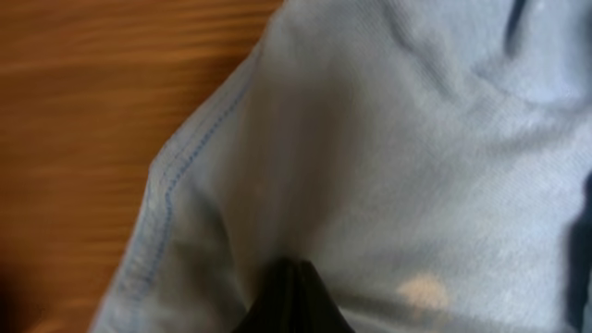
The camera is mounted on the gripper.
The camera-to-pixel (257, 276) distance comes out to 104 millimetres.
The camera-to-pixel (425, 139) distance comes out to 92 millimetres.
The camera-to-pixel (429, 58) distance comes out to 90 millimetres.
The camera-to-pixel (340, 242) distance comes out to 97 millimetres.
